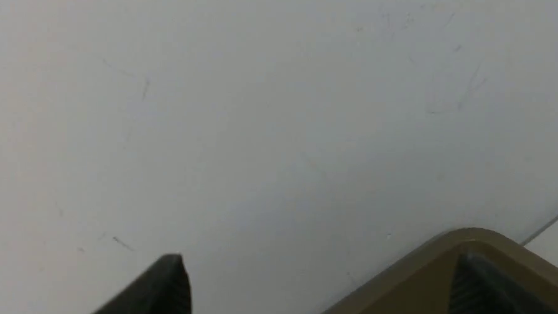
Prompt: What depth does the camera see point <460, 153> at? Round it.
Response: 43 centimetres.

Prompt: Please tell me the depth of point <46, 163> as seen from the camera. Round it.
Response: 26 centimetres.

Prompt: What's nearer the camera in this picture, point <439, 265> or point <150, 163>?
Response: Point <150, 163>.

